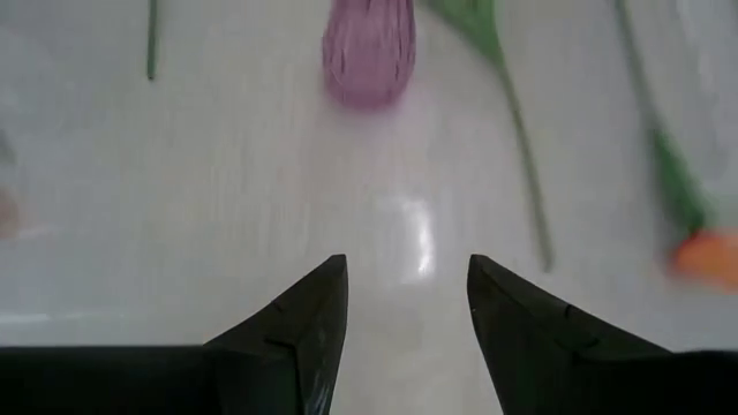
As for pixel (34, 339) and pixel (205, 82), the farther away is pixel (205, 82).
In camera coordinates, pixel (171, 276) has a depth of 24.2 centimeters.
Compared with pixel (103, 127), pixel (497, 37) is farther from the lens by 4.6 centimeters.
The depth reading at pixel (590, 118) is 30.3 centimeters.
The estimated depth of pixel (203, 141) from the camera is 26.8 centimeters.
